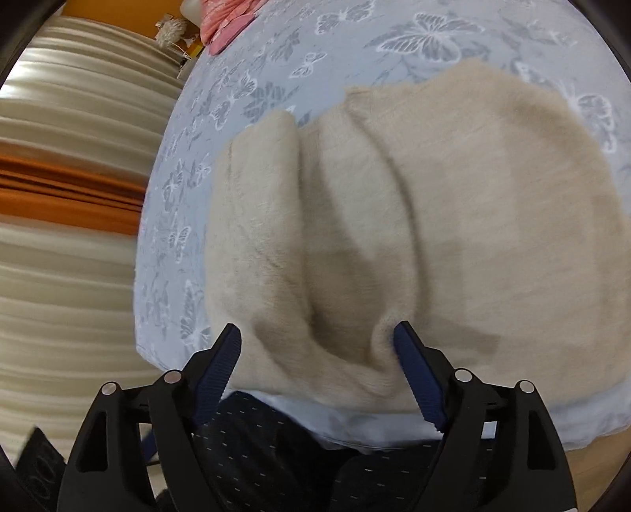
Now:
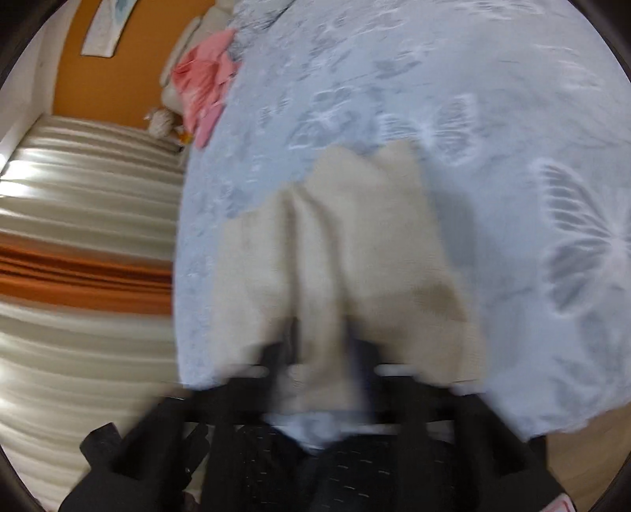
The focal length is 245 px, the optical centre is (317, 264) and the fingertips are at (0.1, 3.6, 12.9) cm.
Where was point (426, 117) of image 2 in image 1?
[572, 93]
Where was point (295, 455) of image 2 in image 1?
[312, 454]
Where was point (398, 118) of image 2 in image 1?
[540, 75]
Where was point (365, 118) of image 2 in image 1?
[497, 56]
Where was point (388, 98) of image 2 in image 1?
[526, 54]
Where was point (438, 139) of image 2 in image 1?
[586, 118]
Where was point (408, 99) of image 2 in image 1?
[552, 66]
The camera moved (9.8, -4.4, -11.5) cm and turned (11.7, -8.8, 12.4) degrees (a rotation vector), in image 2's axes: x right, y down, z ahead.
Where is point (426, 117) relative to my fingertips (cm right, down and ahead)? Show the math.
Same point in image 1: (572, 93)
Lens distortion: too large to triangulate
Estimated depth ≈ 19.1 cm
Right of the camera ≈ 10.8 cm
Down from the camera ≈ -14.5 cm
From the fingertips = (right, down, depth) - fingertips = (10.8, -14.5, 19.1) - (0.1, 3.6, 12.9) = (10.7, -18.1, 6.2) cm
Between the fingers? no
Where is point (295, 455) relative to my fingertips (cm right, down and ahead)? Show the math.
Same point in image 1: (312, 454)
Lens distortion: too large to triangulate
Estimated depth ≈ 26.2 cm
Right of the camera ≈ -3.1 cm
Down from the camera ≈ 26.4 cm
From the fingertips = (right, down, depth) - fingertips = (-3.1, 26.4, 26.2) - (0.1, 3.6, 12.9) = (-3.2, 22.8, 13.3) cm
Between the fingers? no
